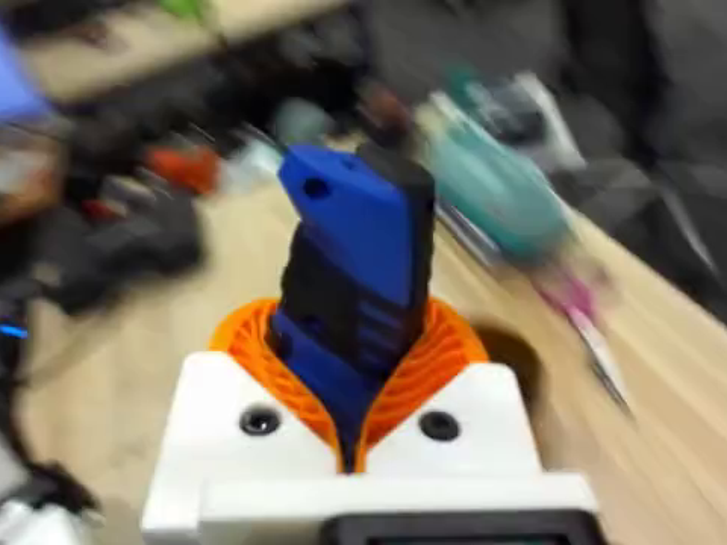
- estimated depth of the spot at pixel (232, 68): 260 centimetres
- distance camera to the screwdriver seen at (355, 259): 16 centimetres
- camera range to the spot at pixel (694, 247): 174 centimetres
